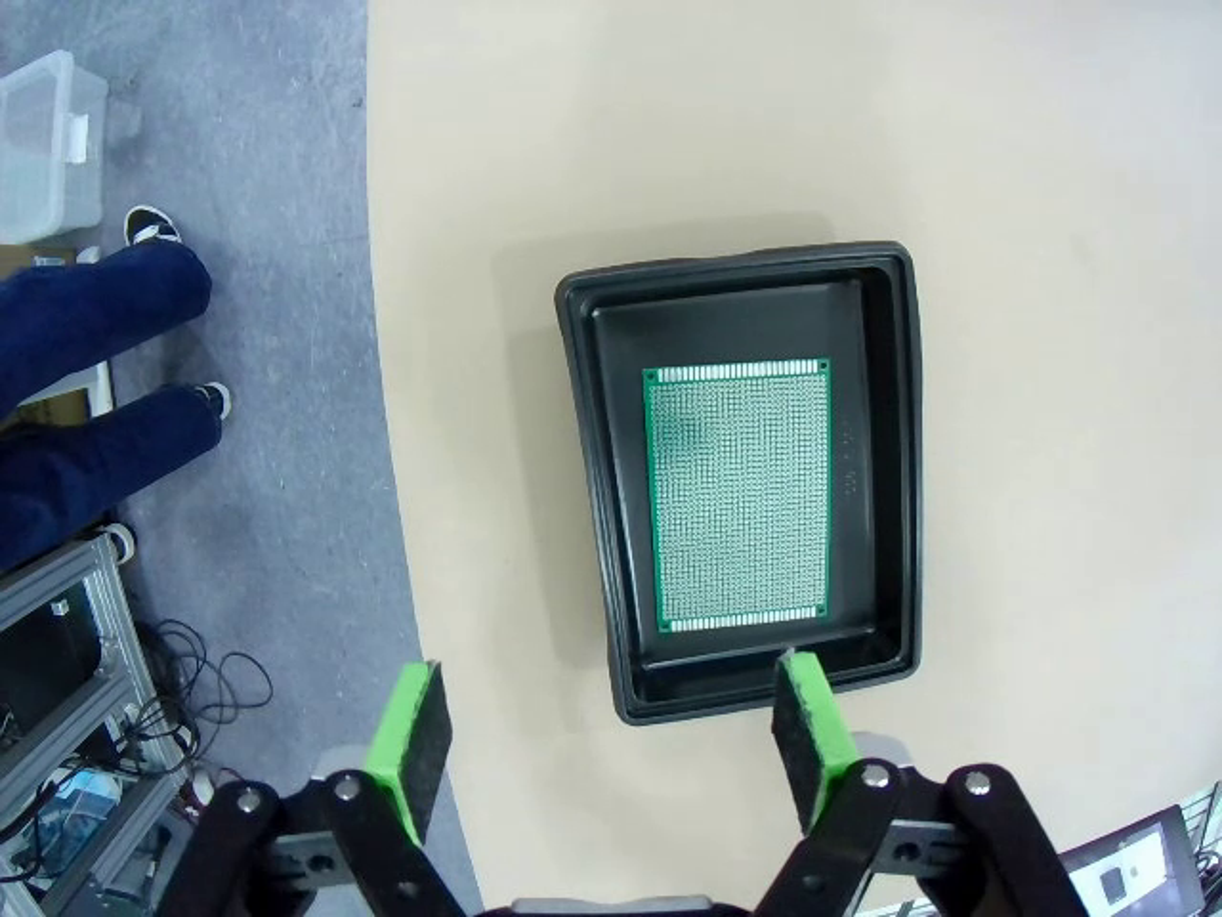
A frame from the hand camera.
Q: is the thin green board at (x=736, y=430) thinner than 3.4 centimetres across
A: nope
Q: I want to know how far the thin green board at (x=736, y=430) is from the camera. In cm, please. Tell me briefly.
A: Close to 28.4 centimetres.
